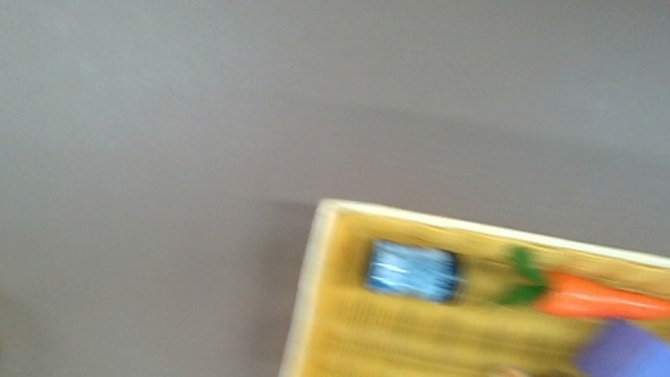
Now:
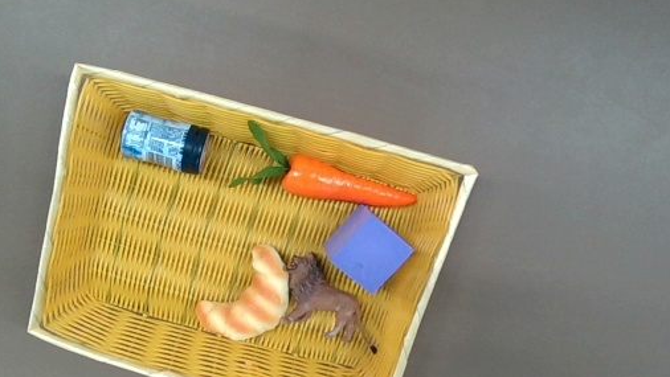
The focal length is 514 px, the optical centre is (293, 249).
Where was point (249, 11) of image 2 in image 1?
[487, 117]
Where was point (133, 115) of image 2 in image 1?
[377, 246]
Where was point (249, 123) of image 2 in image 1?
[515, 247]
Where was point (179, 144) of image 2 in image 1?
[436, 276]
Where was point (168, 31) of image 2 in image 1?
[397, 144]
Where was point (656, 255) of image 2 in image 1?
out of view
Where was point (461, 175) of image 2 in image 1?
out of view
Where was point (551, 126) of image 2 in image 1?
out of view
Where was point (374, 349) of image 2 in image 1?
out of view
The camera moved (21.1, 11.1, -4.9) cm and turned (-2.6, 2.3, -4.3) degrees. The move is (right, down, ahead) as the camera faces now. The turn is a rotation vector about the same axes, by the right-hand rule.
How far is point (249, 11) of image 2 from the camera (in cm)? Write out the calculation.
Same point in image 1: (487, 117)
Lens distortion: small
With the camera's turn undone = (487, 117) rotated by (2.6, -2.3, 4.3) degrees = (476, 108)
Shift in x = 476 − 249 = 227 px
Pixels from centre = 476 − 293 = 183 px
Depth = (focal length × move right − pixels from centre × move ahead) ÷ shift = (514 × 21.1 − 183 × (-4.9)) ÷ 227 = (10845.4 − (-896.7)) ÷ 227 = 11742.1 ÷ 227 = 51.7 cm
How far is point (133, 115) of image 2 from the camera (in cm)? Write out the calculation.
Same point in image 1: (377, 246)
Lens distortion: small
With the camera's turn undone = (377, 246) rotated by (2.6, -2.3, 4.3) degrees = (357, 228)
Shift in x = 357 − 133 = 224 px
Pixels from centre = 357 − 293 = 64 px
Depth = (focal length × move right − pixels from centre × move ahead) ÷ shift = (514 × 21.1 − 64 × (-4.9)) ÷ 224 = (10845.4 − (-313.6)) ÷ 224 = 11159 ÷ 224 = 49.8 cm
